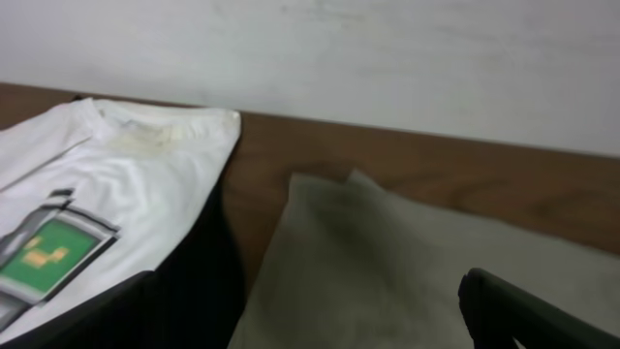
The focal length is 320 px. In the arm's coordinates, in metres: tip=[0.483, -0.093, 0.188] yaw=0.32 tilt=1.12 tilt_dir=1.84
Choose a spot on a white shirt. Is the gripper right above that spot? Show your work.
White shirt: pixel (139, 154)
Going straight down, the gripper lands: below the image
Gap right in the image ≈ -0.169 m
Gap up in the image ≈ 0.191 m
Image right, in the arm's axes = (cos(yaw), sin(yaw)) = (cos(0.32), sin(0.32)) = (0.949, 0.315)
Image up, in the arm's axes = (-sin(yaw), cos(yaw)) = (-0.315, 0.949)
Move = gap right × image right + gap up × image up = -0.169 × (0.949, 0.315) + 0.191 × (-0.315, 0.949) = (-0.221, 0.128) m
Goal = tip + move = (0.483, -0.093) + (-0.221, 0.128) = (0.262, 0.035) m
Distance to move = √((-0.221)² + 0.128²) = 0.255 m
Lined up (within 0.02 m)? 0.255 ≥ 0.02, so no
